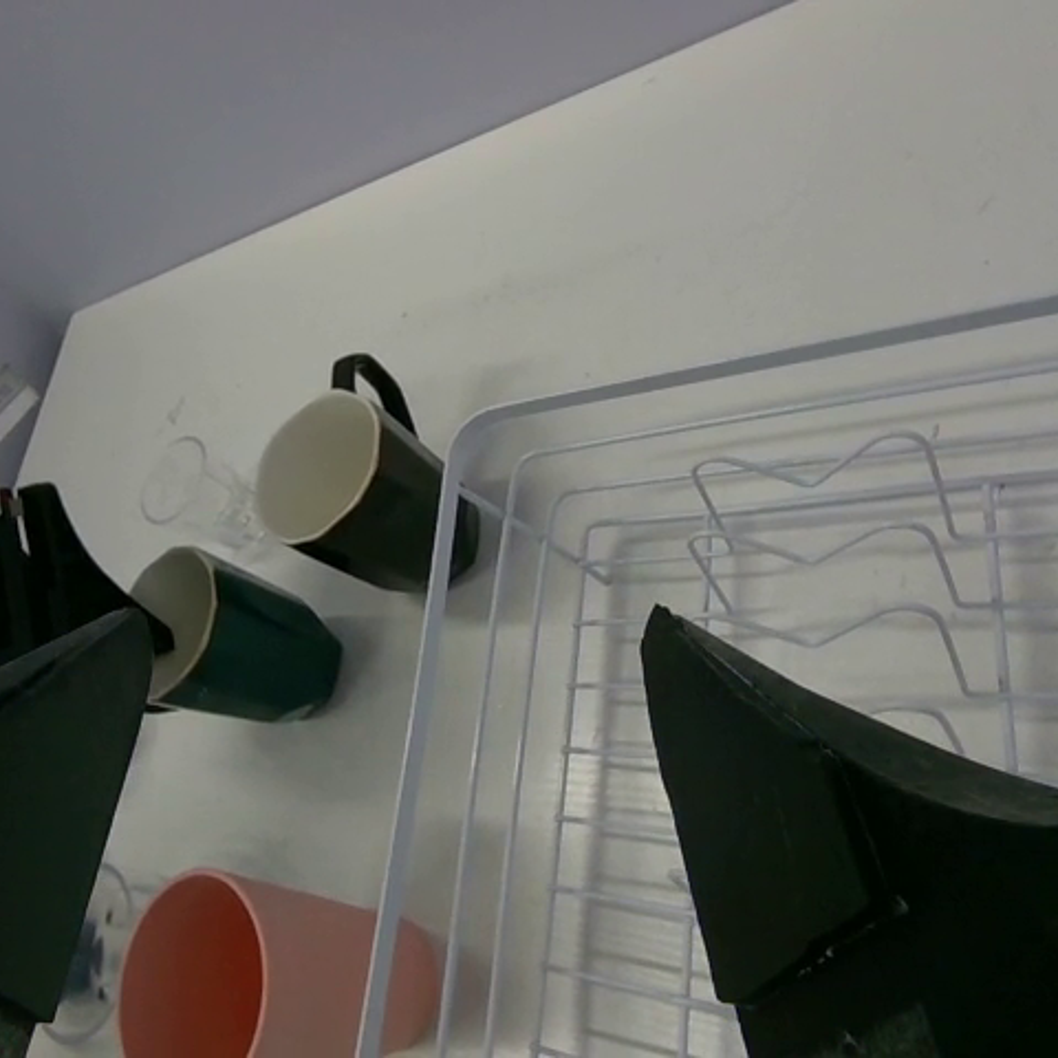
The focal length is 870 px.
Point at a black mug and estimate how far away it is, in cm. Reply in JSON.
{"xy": [349, 479], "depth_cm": 41.4}
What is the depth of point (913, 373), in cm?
38.3
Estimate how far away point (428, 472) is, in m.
0.441
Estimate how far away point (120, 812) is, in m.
0.595
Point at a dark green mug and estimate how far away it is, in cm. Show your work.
Location: (256, 655)
Endpoints: (221, 715), (244, 571)
Apparent size = √((244 − 221)² + (715 − 571)²) = 146 px
Actual size ≈ 7.7 cm
Distance = focal length × actual size ÷ apparent size = 870 × 7.7 ÷ 146 = 45.9 cm
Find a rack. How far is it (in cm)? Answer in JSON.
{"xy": [878, 508], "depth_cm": 37.2}
